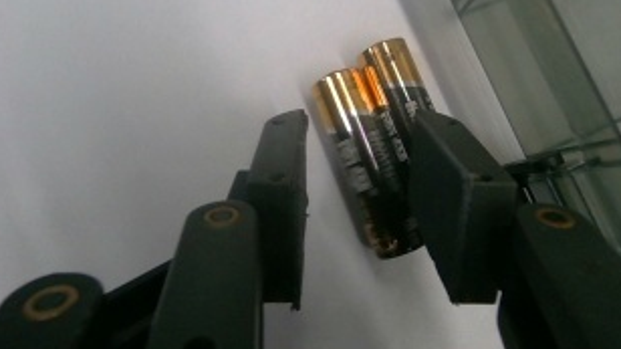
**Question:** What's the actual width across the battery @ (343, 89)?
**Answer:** Approx. 1.1 centimeters.

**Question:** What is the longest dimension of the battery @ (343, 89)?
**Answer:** Approx. 4.7 centimeters.

